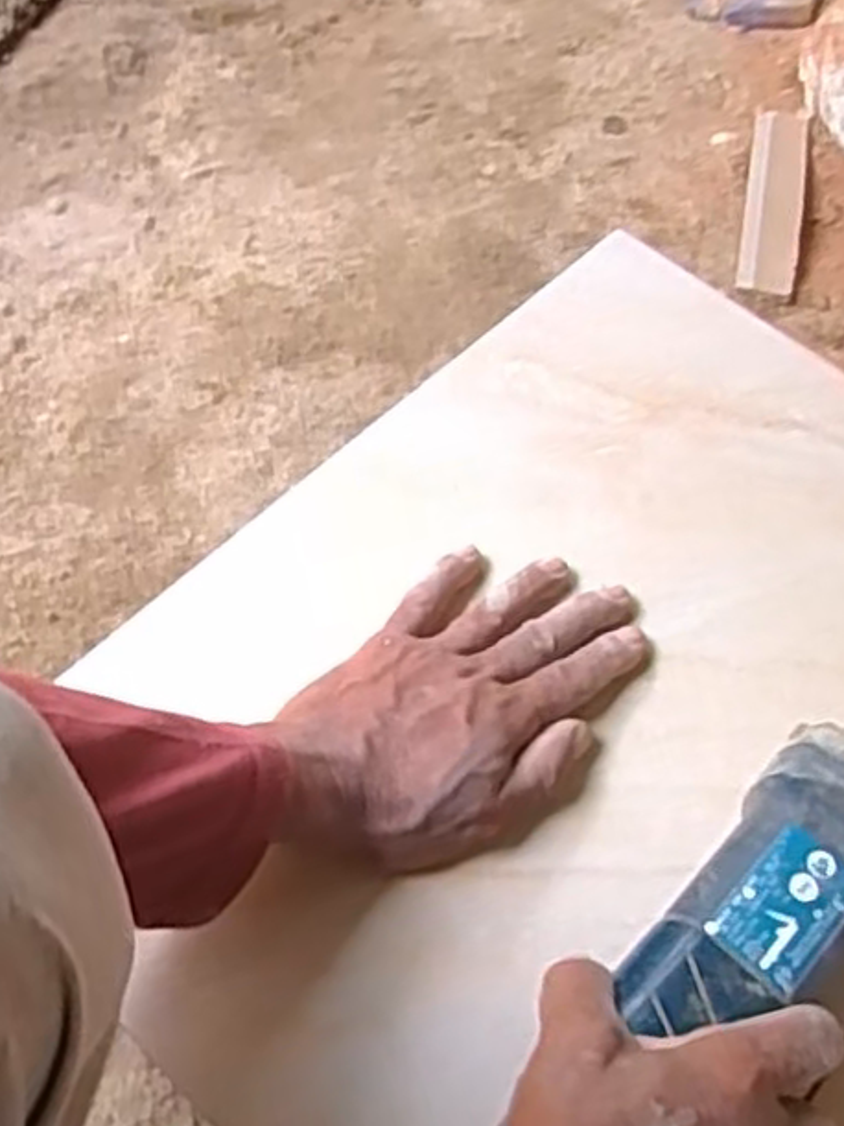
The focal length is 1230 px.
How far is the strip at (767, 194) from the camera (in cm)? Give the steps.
Edges: (787, 112), (762, 296)
Actual size ≈ 13.2 cm
Size in the image = √((787 - 762)² + (296 - 112)²) = 186 px
Depth = focal length · actual size / size in the image = 1230 · 13.2 / 186 = 87.3 cm
